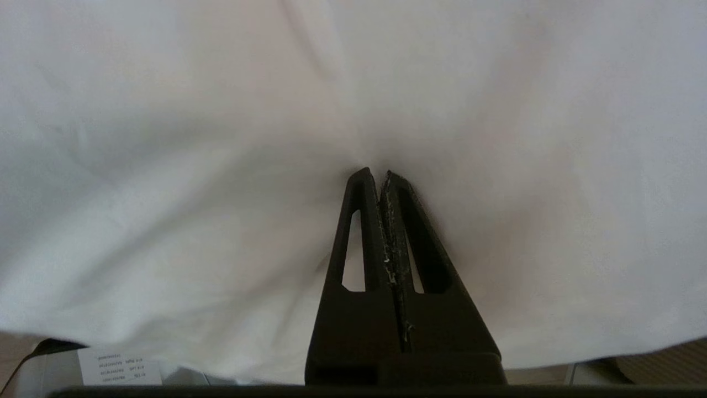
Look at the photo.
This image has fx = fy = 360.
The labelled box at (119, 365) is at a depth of 48.4 centimeters.
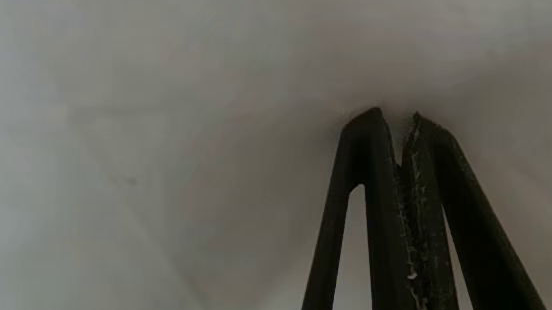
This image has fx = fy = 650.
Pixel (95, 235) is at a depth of 17.0 centimeters.
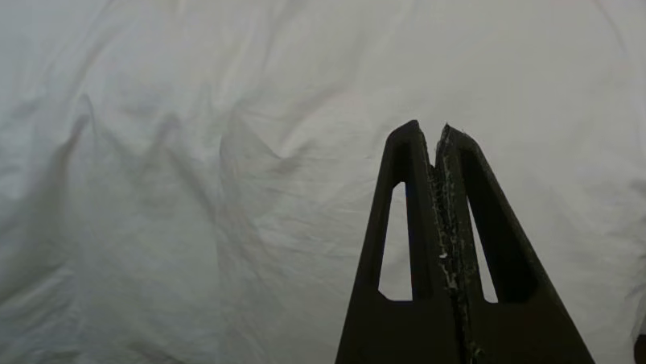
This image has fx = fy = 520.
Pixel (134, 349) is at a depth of 55.3 centimeters.
